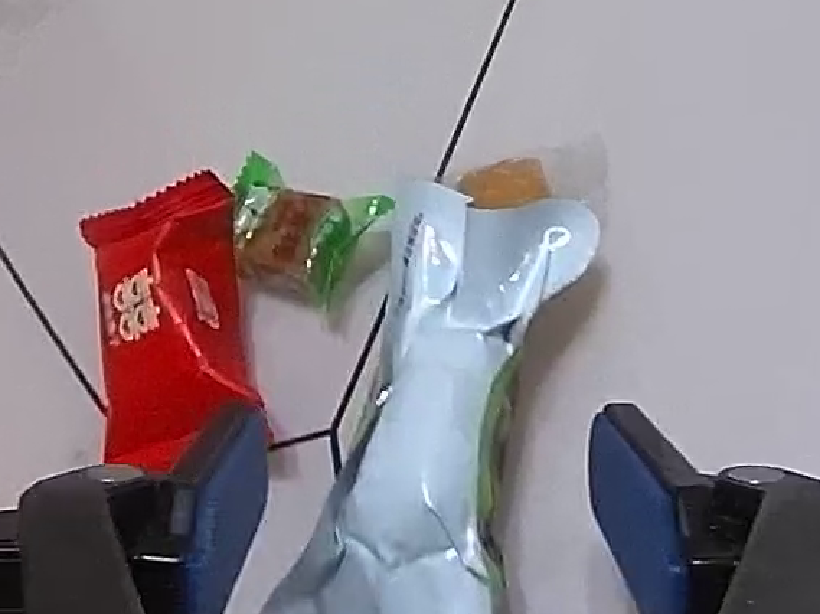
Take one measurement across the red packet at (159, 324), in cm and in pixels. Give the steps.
Real size ~ 3.2 cm
Edge pixels: (101, 333), (240, 313)
Size in pixels = sqrt((240 - 101)**2 + (333 - 313)**2) = 140 px
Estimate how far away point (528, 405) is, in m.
0.225
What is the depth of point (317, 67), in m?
0.311
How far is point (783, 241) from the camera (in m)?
0.232
